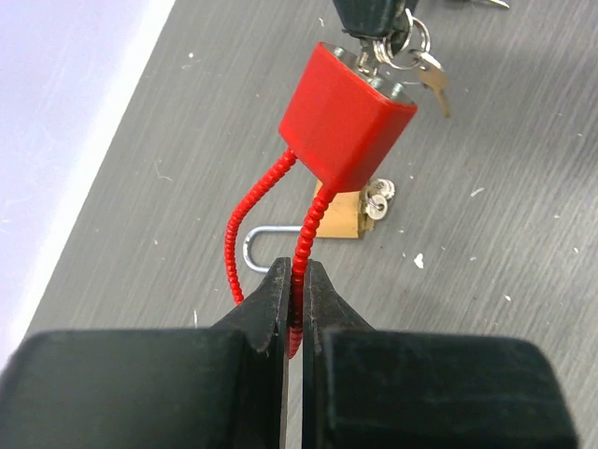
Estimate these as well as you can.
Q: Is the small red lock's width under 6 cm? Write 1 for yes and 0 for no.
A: 1
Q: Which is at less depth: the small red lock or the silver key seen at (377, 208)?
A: The small red lock
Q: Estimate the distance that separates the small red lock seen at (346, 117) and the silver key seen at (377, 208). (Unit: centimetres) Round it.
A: 19 cm
